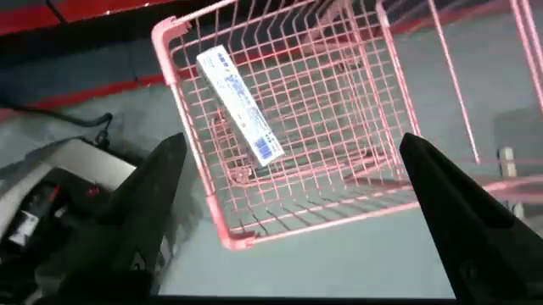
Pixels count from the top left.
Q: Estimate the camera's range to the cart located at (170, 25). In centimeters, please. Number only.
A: 36.5
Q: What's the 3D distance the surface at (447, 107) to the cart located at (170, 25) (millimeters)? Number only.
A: 1217
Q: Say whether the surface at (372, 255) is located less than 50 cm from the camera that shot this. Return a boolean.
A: false
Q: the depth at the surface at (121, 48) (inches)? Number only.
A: 38.0
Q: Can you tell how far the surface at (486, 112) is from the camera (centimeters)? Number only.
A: 122.6
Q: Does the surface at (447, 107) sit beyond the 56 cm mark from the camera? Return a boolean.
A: true
